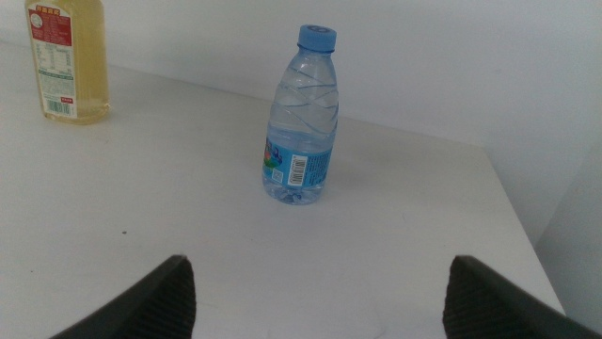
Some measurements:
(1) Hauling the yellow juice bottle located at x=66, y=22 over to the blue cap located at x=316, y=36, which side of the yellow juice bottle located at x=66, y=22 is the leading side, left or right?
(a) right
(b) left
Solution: (a) right
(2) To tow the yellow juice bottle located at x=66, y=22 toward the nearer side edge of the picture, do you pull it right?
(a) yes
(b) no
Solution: (b) no
